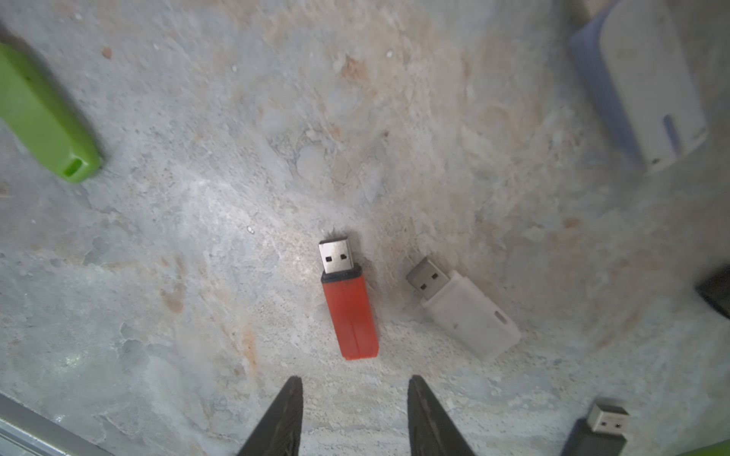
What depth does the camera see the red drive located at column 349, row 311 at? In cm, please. ~11.1 cm
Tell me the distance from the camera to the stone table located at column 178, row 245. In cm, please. ~11.6 cm
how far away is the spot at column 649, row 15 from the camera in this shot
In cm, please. ~7.6 cm
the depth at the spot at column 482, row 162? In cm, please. ~9.3 cm
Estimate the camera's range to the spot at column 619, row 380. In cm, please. ~11.6 cm
